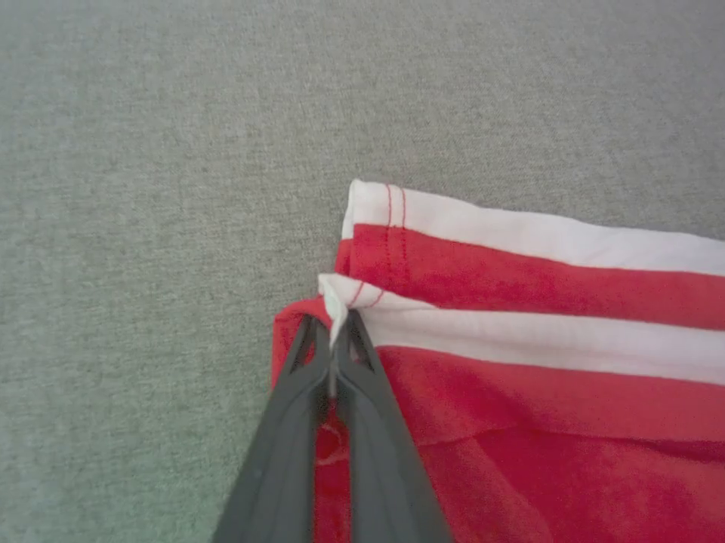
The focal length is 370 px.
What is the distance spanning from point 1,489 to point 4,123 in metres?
0.130

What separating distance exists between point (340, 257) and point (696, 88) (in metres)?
0.225

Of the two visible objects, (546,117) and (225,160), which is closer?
(225,160)

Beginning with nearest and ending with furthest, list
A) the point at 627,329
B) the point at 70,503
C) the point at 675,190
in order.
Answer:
1. the point at 70,503
2. the point at 627,329
3. the point at 675,190

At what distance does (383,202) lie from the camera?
0.133 meters

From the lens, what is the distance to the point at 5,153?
5.02 inches

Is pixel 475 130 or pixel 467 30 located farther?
pixel 467 30

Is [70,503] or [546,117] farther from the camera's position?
[546,117]

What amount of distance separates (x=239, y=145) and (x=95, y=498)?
125 millimetres

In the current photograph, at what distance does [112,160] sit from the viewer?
0.435 ft

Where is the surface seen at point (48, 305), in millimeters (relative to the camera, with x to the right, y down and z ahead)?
(-101, 11, 113)

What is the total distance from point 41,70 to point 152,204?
0.086 metres

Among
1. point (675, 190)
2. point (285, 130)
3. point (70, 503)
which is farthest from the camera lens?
point (675, 190)

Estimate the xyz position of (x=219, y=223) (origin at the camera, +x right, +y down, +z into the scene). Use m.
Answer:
(-0.051, -0.017, 0.131)

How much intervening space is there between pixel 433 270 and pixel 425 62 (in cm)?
11.1

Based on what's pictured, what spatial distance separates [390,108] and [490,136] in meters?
0.046

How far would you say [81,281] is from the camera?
117 millimetres

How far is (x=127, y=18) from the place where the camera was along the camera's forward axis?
0.160 m

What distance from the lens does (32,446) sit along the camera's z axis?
102 millimetres

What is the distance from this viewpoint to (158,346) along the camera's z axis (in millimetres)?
115

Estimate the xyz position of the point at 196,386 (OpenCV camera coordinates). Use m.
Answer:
(-0.051, 0.036, 0.114)

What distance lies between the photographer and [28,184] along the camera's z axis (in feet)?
0.409

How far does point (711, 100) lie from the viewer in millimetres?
200
